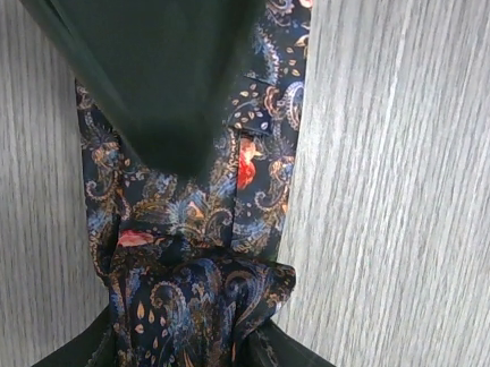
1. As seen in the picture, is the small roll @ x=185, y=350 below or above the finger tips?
below
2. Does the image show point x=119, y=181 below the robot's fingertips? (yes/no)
no
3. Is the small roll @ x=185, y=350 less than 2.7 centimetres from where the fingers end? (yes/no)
no
